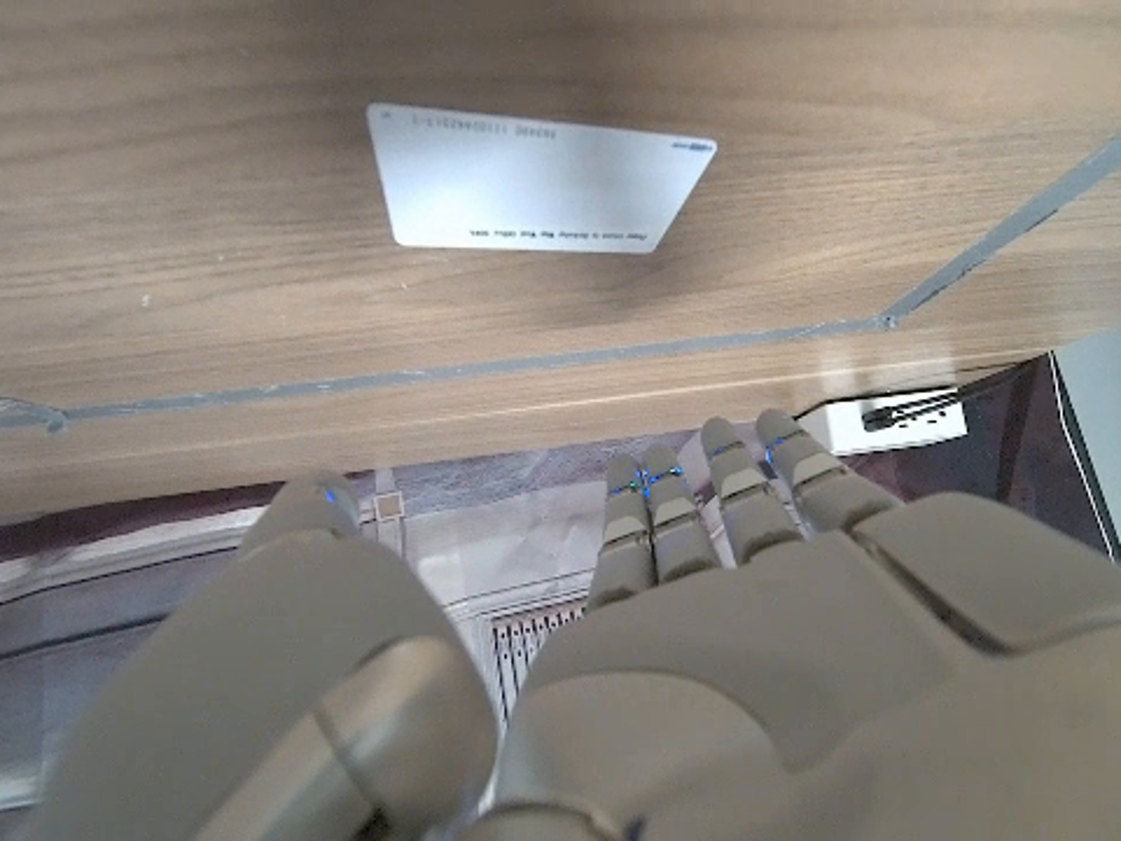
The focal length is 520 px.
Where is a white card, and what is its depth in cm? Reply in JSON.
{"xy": [498, 183], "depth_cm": 13.9}
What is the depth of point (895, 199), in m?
0.176
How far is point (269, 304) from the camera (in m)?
0.183
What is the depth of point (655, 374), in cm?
34.7
